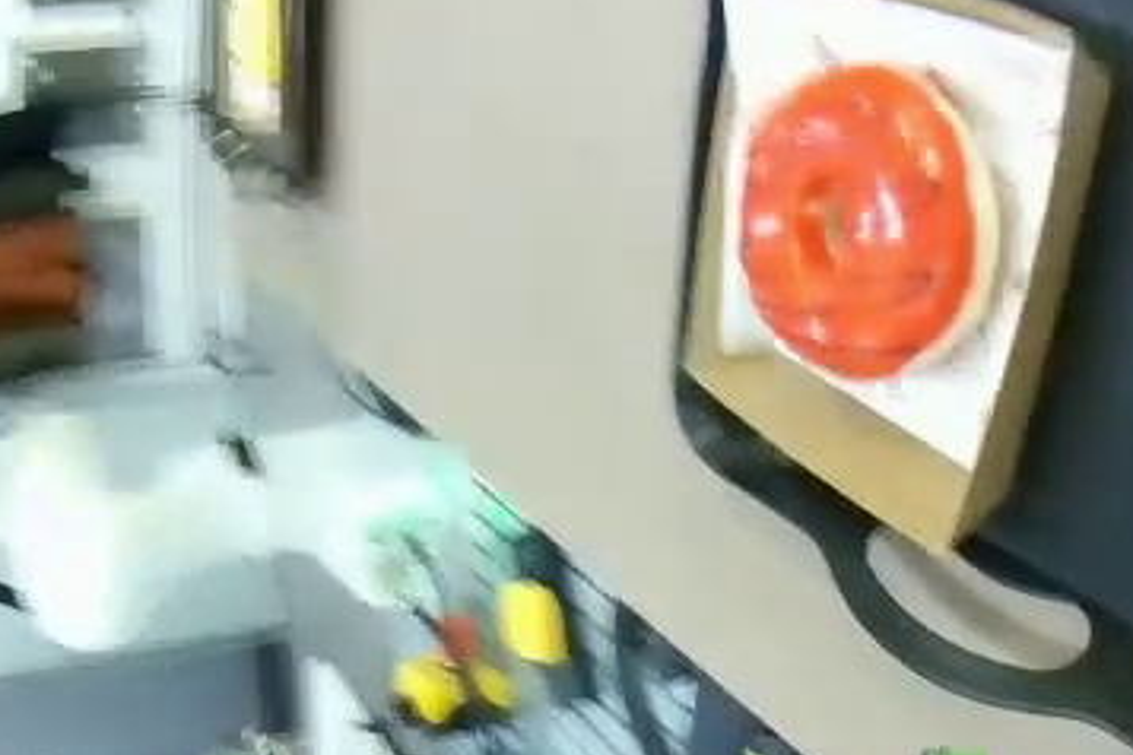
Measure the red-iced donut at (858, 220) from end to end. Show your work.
Physical size ≈ 9.3 cm
Edge pixels: (861, 65), (861, 382)
Apparent size = 382 - 65 = 317 px
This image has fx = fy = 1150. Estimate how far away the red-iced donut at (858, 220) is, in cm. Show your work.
Depth = focal length * physical size / apparent size = 1150 * 9.3 / 317 = 33.7 cm
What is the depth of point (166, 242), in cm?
419.1
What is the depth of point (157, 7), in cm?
383.8
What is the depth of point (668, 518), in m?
0.502
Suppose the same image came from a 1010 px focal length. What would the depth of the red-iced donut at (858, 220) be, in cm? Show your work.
Depth = focal length * physical size / apparent size = 1010 * 9.3 / 317 = 29.6 cm
